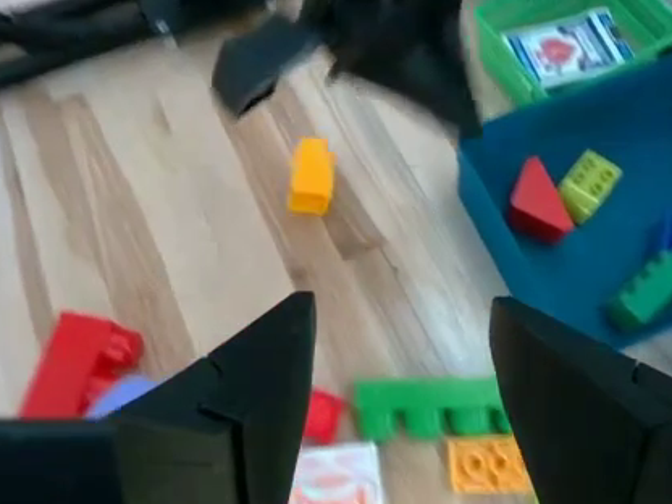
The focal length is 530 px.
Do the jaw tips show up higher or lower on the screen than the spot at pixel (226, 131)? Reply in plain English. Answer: In the picture, the jaw tips appear lower than the spot at pixel (226, 131).
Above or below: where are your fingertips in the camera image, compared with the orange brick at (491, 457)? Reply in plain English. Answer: In the camera image, the fingertips are above the orange brick at (491, 457).
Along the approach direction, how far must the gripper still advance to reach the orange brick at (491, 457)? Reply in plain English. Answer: To be level with the orange brick at (491, 457), the gripper must still advance 0.171 m.
